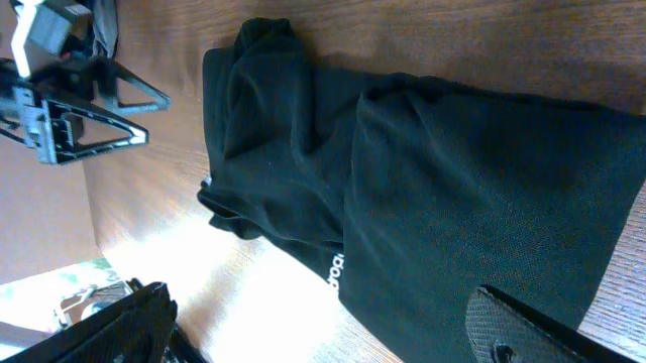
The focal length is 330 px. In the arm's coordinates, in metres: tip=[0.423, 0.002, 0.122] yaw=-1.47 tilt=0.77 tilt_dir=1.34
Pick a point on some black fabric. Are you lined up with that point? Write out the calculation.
Black fabric: at (440, 179)
Spot straight below the gripper: (449, 223)
Error right in the image ≈ -0.006 m
Error up in the image ≈ 0.021 m
Image right, in the arm's axes = (cos(yaw), sin(yaw)) = (cos(-1.47), sin(-1.47)) = (0.101, -0.995)
Image up, in the arm's axes = (-sin(yaw), cos(yaw)) = (0.995, 0.101)
Move = error right · image right + error up · image up = -0.006 · (0.101, -0.995) + 0.021 · (0.995, 0.101) = (0.020, 0.008) m
Goal = tip + move = (0.423, 0.002) + (0.020, 0.008) = (0.443, 0.010) m
Distance to move = √(0.020² + 0.008²) = 0.022 m
Lined up (within 0.02 m)? 0.022 ≥ 0.02, so no
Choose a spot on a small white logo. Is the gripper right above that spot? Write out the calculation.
Small white logo: at (337, 261)
Spot straight below the gripper: (449, 223)
Error right in the image ≈ -0.087 m
Error up in the image ≈ -0.056 m
Image right, in the arm's axes = (cos(yaw), sin(yaw)) = (cos(-1.47), sin(-1.47)) = (0.101, -0.995)
Image up, in the arm's axes = (-sin(yaw), cos(yaw)) = (0.995, 0.101)
Move = error right · image right + error up · image up = -0.087 · (0.101, -0.995) + (-0.056) · (0.995, 0.101) = (-0.065, 0.081) m
Goal = tip + move = (0.423, 0.002) + (-0.065, 0.081) = (0.358, 0.083) m
Distance to move = √((-0.065)² + 0.081²) = 0.104 m
Lined up (within 0.02 m)? 0.104 ≥ 0.02, so no
